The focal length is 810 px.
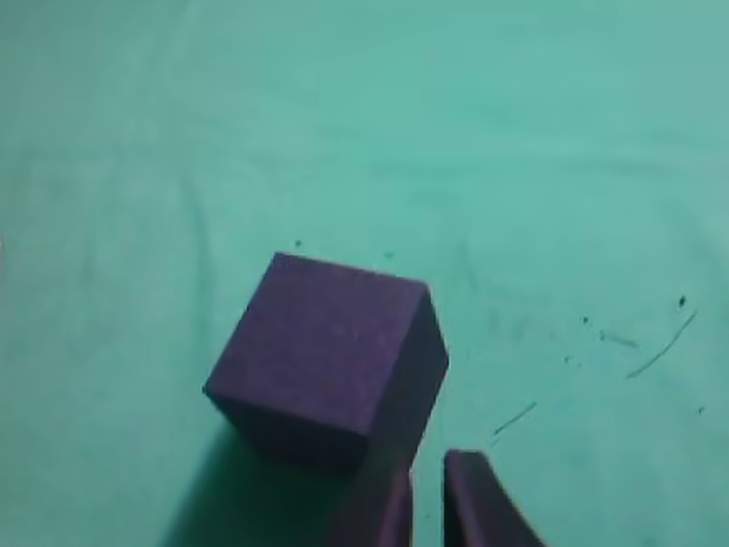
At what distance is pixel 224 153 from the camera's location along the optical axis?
0.389 m

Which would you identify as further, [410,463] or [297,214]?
[297,214]

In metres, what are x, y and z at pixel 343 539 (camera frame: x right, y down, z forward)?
(-0.002, 0.029, 0.090)

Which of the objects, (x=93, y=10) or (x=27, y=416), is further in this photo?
(x=93, y=10)

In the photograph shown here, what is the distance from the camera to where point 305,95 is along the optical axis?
0.400 meters

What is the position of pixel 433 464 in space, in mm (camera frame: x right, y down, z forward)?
(24, 66, 277)

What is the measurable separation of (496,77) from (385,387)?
195 millimetres

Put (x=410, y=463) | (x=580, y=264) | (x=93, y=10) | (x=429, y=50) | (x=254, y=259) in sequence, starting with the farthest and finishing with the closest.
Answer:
(x=93, y=10), (x=429, y=50), (x=254, y=259), (x=580, y=264), (x=410, y=463)

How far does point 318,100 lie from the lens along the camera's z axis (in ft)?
1.298

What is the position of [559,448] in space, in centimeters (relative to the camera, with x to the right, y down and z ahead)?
(6.5, 5.9, 27.0)

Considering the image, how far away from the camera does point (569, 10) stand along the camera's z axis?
15.43 inches

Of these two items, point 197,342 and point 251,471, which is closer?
point 251,471

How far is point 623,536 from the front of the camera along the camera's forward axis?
0.249 metres

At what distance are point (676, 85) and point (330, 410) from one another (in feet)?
0.727

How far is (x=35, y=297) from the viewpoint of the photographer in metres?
0.362

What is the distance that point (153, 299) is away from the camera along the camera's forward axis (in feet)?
1.138

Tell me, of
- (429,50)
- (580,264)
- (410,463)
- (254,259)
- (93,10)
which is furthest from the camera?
(93,10)

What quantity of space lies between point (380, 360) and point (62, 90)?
0.287m

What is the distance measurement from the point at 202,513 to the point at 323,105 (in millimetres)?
199

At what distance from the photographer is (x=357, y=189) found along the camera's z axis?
35.7cm

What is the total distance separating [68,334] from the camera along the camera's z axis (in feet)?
1.135

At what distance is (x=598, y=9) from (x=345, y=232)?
17.0 cm
